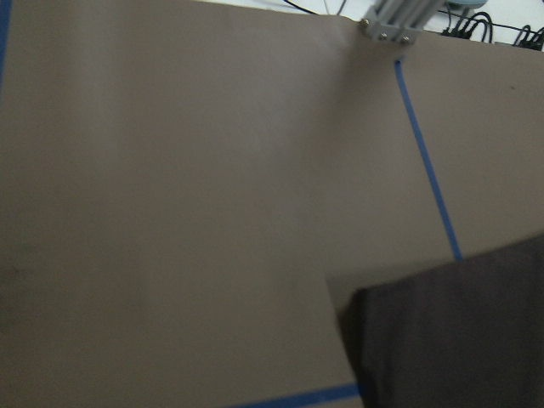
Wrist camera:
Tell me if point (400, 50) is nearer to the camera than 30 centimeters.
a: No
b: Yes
a: No
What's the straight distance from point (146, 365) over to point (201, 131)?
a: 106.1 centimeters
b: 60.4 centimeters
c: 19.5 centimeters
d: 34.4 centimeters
c: 19.5 centimeters
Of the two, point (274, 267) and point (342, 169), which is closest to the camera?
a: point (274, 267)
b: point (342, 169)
a: point (274, 267)
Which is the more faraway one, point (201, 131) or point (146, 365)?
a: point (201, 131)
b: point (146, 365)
a: point (201, 131)
